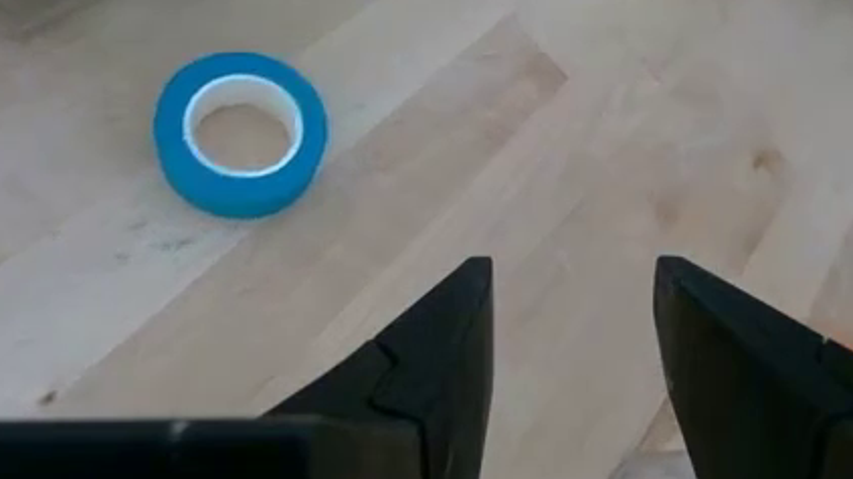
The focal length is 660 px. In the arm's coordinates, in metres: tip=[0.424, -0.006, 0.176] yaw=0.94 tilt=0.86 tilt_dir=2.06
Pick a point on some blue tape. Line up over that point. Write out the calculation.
Blue tape: at (239, 132)
Going straight down, the gripper lands at: (335, 372)
Offset right in the picture ≈ -0.049 m
Offset up in the picture ≈ 0.093 m
Picture right, in the arm's axes = (cos(yaw), sin(yaw)) = (cos(0.94), sin(0.94)) = (0.590, 0.808)
Picture up, in the arm's axes = (-sin(yaw), cos(yaw)) = (-0.808, 0.590)
Move = offset right × picture right + offset up × picture up = -0.049 × (0.590, 0.808) + 0.093 × (-0.808, 0.590) = (-0.104, 0.015) m
Target = tip + move = (0.424, -0.006) + (-0.104, 0.015) = (0.320, 0.009) m
Length of the move = √((-0.104)² + 0.015²) = 0.105 m
Lined up already (within 0.02 m)? 0.105 ≥ 0.02, so no
